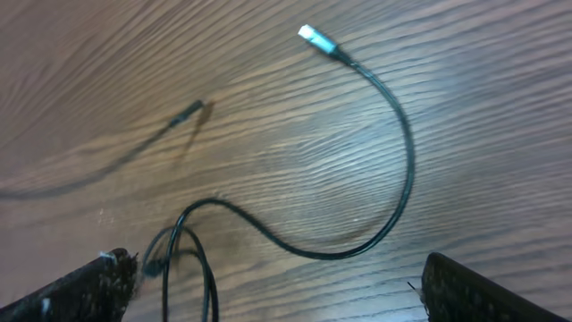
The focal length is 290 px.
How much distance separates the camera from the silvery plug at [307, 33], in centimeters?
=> Approximately 23.6 centimeters.
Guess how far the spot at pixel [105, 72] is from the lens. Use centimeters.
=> 32.8 centimeters from the camera.
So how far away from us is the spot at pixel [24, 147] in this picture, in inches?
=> 15.3 inches or so.
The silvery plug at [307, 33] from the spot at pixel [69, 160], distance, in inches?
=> It comes to 12.8 inches.
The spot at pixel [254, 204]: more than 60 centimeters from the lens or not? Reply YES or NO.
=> NO
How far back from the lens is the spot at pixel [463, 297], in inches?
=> Somewhere near 3.0 inches.
